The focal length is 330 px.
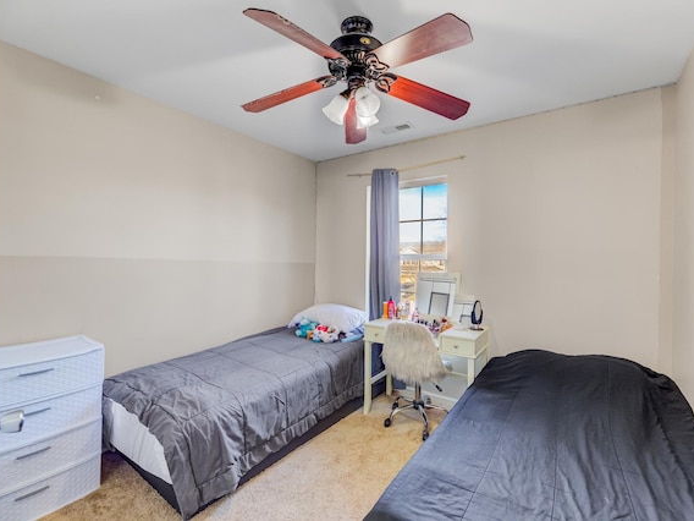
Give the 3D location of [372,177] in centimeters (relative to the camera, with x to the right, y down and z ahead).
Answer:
(26, -82, 329)

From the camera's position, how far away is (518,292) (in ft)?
8.60

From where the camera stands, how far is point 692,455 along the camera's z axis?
1313 millimetres

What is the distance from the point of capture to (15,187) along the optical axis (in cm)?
196

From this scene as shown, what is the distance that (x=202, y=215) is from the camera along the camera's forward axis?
112 inches

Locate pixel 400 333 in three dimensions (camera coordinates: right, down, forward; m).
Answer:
(0.41, 0.56, 2.51)

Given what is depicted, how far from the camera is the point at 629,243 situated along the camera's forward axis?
220 cm

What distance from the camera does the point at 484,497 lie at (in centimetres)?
115

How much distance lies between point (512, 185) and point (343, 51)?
181cm

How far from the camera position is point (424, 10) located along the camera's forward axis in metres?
1.54

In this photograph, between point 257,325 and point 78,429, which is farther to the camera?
point 257,325

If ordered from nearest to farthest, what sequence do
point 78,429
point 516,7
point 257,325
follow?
point 516,7 → point 78,429 → point 257,325

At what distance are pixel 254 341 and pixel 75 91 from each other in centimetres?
219

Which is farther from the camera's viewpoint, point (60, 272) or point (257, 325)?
point (257, 325)

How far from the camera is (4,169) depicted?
6.32ft

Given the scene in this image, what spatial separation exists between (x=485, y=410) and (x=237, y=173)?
9.03 feet

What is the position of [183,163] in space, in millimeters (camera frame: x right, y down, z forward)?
(-1313, -785, 2729)

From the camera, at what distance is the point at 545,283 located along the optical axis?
2.51 metres

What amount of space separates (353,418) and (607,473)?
1860mm

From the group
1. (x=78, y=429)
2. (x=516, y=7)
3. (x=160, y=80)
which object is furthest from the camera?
(x=160, y=80)

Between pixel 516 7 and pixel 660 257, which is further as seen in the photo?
pixel 660 257

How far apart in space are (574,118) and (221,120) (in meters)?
2.80

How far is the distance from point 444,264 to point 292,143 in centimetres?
191
